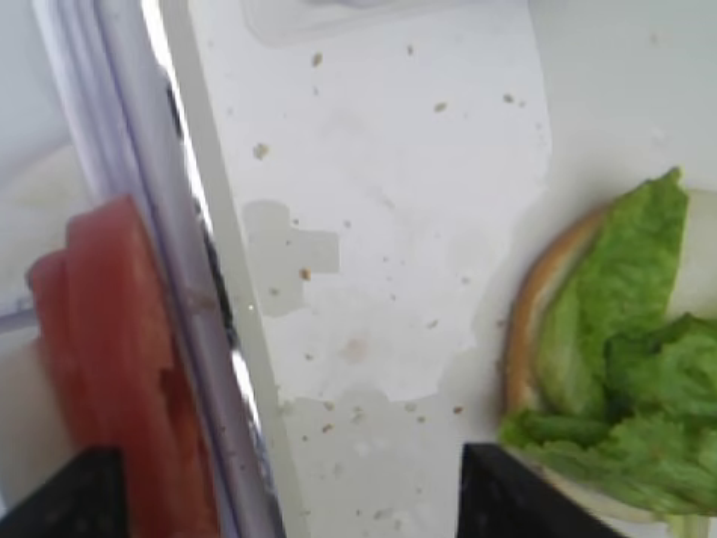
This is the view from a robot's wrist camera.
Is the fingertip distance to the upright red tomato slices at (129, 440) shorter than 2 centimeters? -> No.
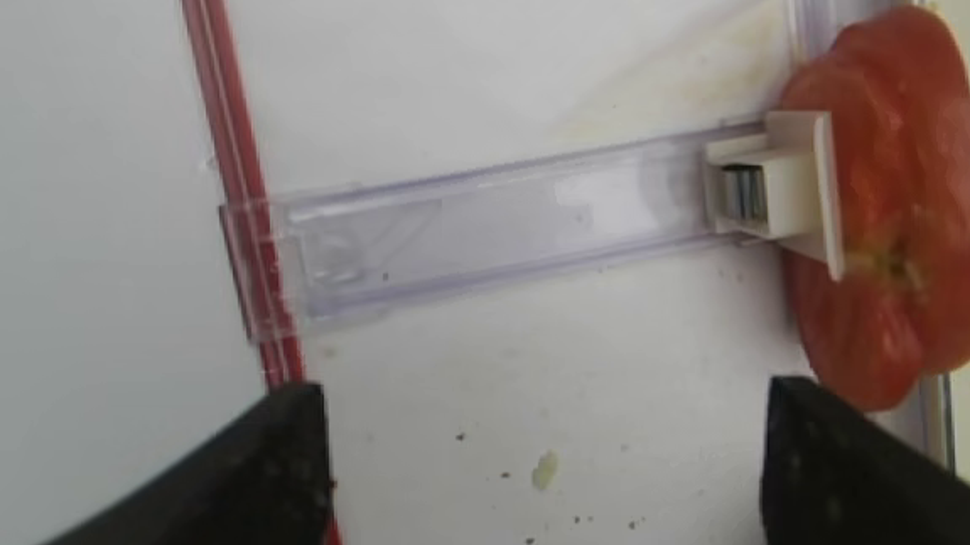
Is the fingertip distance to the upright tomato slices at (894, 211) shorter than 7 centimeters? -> No.
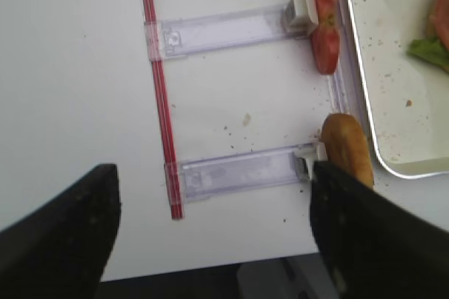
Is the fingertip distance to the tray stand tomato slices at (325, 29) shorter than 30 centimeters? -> Yes.
